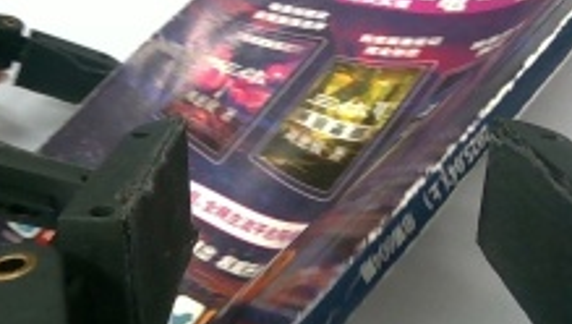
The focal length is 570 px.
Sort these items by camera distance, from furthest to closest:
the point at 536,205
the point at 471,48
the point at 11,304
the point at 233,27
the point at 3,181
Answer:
the point at 233,27
the point at 471,48
the point at 3,181
the point at 536,205
the point at 11,304

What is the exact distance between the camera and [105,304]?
0.076 metres

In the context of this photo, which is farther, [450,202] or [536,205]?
[450,202]

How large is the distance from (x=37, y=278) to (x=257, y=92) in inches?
6.07

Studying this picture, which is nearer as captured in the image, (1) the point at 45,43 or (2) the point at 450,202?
(2) the point at 450,202

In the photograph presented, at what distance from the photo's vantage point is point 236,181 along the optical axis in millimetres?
190

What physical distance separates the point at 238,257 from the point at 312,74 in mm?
79

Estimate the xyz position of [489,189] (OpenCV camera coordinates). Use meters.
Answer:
(0.036, 0.005, 0.101)

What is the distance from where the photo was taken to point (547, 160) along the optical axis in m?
0.086

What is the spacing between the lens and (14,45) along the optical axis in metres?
0.214

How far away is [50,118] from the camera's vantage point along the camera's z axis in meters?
0.242

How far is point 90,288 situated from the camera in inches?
2.95

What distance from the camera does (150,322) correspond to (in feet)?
0.269

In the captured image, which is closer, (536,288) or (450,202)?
(536,288)

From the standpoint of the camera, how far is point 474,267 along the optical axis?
0.524 ft

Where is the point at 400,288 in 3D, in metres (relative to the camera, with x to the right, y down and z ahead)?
(0.032, 0.036, 0.161)

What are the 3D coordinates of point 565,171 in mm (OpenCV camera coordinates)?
(41, 1, 82)

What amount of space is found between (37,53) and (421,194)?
6.74 inches

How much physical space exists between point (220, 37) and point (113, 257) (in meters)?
0.177

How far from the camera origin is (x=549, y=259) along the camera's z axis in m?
0.084

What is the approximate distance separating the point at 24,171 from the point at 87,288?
10.5 cm

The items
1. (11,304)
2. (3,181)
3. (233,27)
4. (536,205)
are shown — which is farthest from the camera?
(233,27)

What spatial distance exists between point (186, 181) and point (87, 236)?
0.110ft
